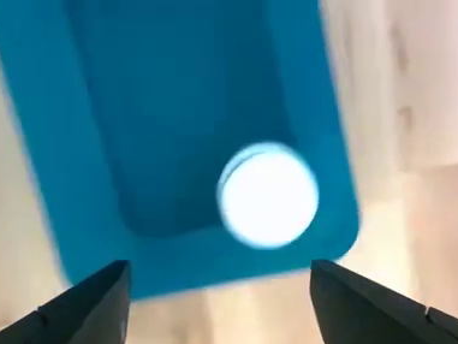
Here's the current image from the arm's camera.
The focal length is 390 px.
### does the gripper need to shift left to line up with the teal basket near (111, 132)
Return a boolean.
True

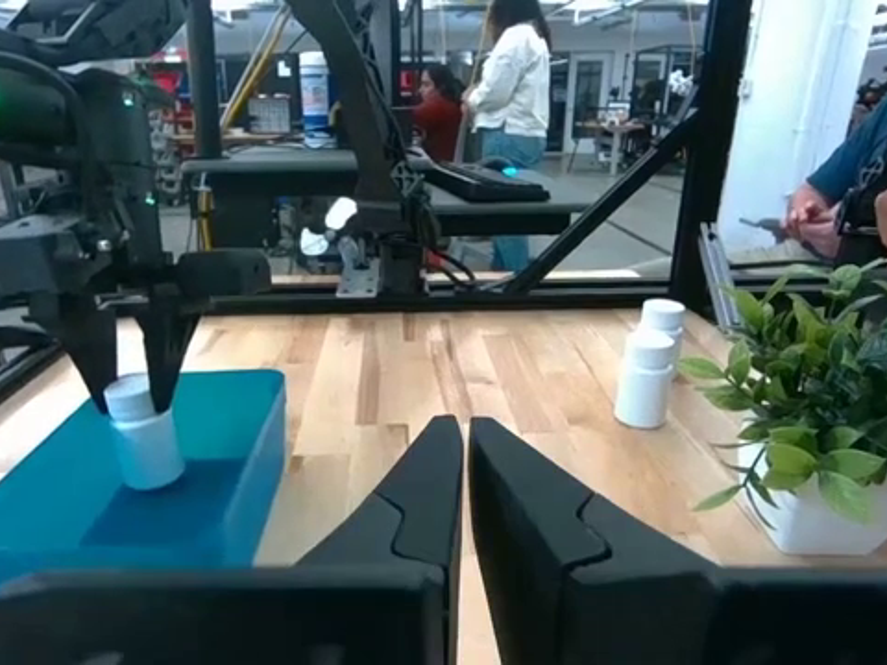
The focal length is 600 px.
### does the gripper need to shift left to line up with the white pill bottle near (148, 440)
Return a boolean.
True

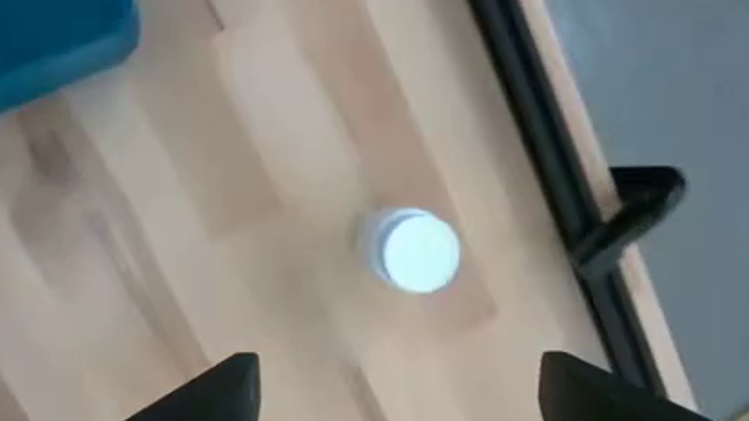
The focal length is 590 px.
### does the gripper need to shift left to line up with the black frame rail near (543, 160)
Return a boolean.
False

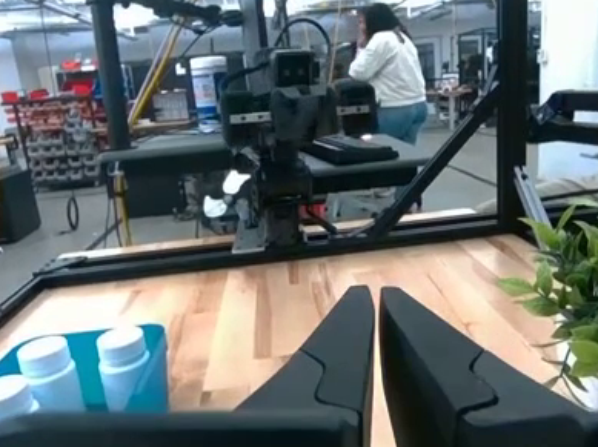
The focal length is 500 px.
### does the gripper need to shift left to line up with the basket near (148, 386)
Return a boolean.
True

